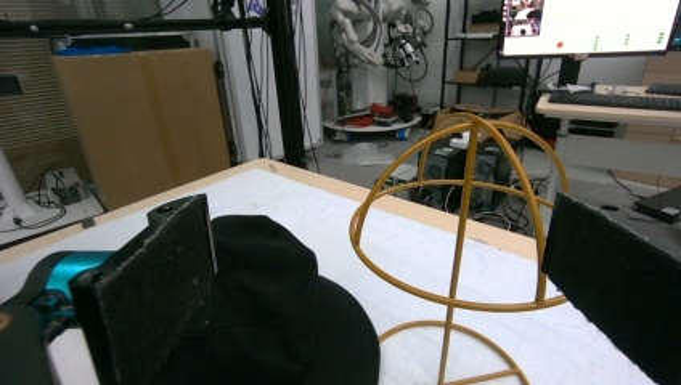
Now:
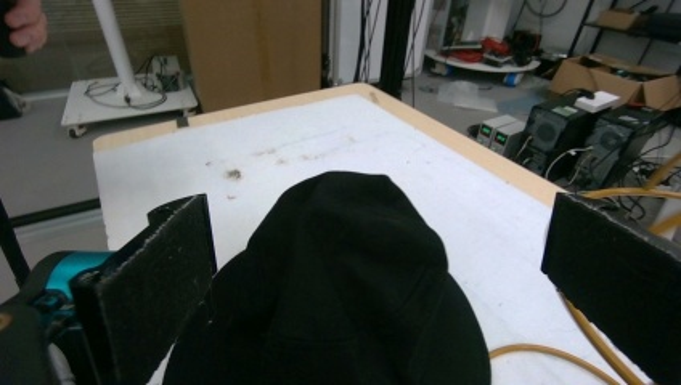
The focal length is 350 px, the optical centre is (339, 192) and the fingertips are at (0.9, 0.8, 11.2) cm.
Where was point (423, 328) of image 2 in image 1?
[301, 313]
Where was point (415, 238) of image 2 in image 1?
[287, 252]
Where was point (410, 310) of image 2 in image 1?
[290, 302]
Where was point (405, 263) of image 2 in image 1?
[283, 271]
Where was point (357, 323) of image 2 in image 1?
[250, 319]
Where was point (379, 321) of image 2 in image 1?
[267, 314]
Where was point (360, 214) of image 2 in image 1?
[241, 242]
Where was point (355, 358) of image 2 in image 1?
[251, 343]
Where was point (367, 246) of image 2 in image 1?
[249, 263]
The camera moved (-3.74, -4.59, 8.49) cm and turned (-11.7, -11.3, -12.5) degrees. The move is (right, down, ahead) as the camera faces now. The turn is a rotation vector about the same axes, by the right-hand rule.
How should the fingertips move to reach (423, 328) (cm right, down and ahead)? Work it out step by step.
Match in image 1: (301, 313)
Lens distortion: small
With the camera's turn undone = (301, 313) rotated by (11.7, 11.3, 12.5) degrees = (354, 234)
Disparity in y = 234 - 328 = -94 px
Pixels from centre = 234 - 192 = 42 px
Depth = (focal length * move down - pixels from centre * move ahead) / disparity = (350 * (-4.59) - 42 * 8.49) / (-94) = (-1606.5 - 356.58) / (-94) = -1963.08 / (-94) = 20.9 cm
Right of the camera = (x - centre x) * depth / focal length = (423 - 339) * 20.9 / 350 = 5.0 cm
Down from the camera = (y - centre y) * depth / focal length = (328 - 192) * 20.9 / 350 = 8.1 cm
Offset = (right, down, depth) - fingertips = (5.0, 8.1, 20.9) - (0.9, 0.8, 11.2) = (4.1, 7.3, 9.7) cm
If I closed now, would that point be between the fingertips? no
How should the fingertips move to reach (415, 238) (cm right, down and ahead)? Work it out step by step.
Match in image 1: (287, 252)
Lens distortion: small
With the camera's turn undone = (287, 252) rotated by (11.7, 11.3, 12.5) degrees = (353, 175)
Disparity in y = 175 - 238 = -63 px
Pixels from centre = 175 - 192 = -17 px
Depth = (focal length * move down - pixels from centre * move ahead) / disparity = (350 * (-4.59) - (-17) * 8.49) / (-63) = (-1606.5 - (-144.33)) / (-63) = -1462.17 / (-63) = 23.2 cm
Right of the camera = (x - centre x) * depth / focal length = (415 - 339) * 23.2 / 350 = 5.0 cm
Down from the camera = (y - centre y) * depth / focal length = (238 - 192) * 23.2 / 350 = 3.0 cm
Offset = (right, down, depth) - fingertips = (5.0, 3.0, 23.2) - (0.9, 0.8, 11.2) = (4.1, 2.2, 12.0) cm
If I closed now, would that point be between the fingertips? no
